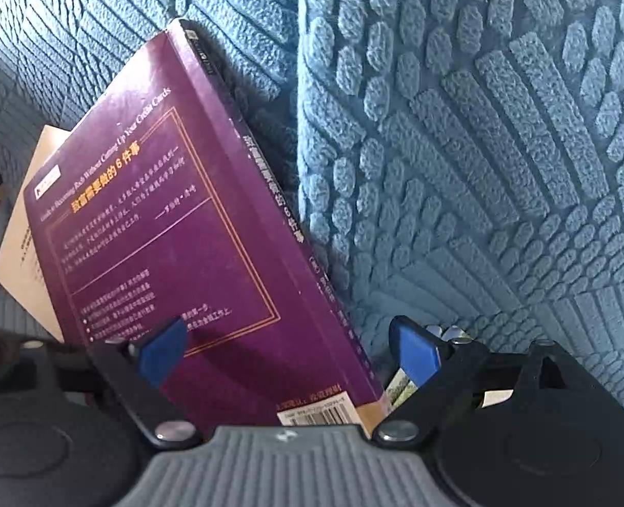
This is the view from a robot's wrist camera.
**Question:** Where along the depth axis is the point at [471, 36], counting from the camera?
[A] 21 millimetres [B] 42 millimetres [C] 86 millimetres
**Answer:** C

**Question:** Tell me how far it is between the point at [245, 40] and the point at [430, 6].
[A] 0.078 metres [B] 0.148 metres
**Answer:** A

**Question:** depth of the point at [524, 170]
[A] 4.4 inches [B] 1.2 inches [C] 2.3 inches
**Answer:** A

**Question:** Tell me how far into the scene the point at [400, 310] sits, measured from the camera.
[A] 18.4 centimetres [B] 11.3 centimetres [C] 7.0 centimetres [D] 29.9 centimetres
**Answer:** A

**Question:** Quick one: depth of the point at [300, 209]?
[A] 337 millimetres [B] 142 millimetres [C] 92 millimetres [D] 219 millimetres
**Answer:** B

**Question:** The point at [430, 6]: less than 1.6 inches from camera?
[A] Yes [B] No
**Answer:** B

